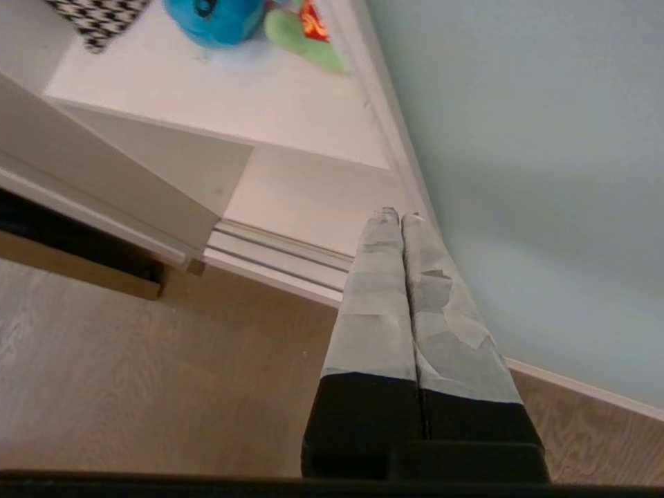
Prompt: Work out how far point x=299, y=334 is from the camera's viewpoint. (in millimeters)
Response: 1008

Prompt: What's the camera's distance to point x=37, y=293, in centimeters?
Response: 128.7

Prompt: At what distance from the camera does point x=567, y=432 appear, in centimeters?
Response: 78.7

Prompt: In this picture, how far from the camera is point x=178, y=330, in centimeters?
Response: 110.8

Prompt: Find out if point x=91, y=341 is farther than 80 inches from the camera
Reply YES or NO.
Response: NO.

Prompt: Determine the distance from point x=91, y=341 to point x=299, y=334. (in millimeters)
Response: 576

